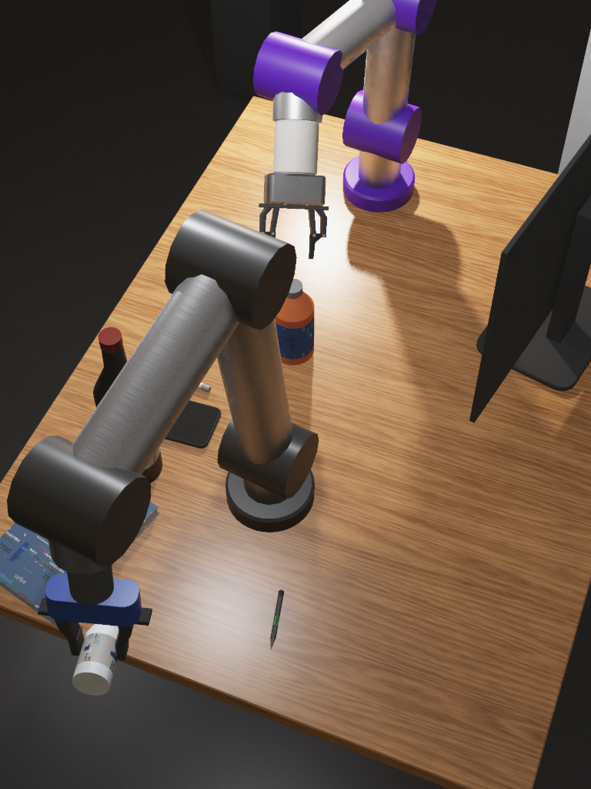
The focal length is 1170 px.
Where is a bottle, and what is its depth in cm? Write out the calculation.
Location: (96, 660)
Endpoints: (80, 654), (115, 664)
Apparent span = √((115 - 80)² + (664 - 654)²) = 36 px
Real span ≈ 4.1 cm
Depth = focal length × real span / apparent span = 1170 × 4.1 / 36 = 133.2 cm
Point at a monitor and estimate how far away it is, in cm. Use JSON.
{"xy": [541, 287], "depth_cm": 167.1}
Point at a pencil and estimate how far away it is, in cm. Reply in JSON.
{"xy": [276, 617], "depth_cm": 158.0}
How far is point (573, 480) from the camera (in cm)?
171.7
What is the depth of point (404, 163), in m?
2.08
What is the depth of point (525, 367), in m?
1.83
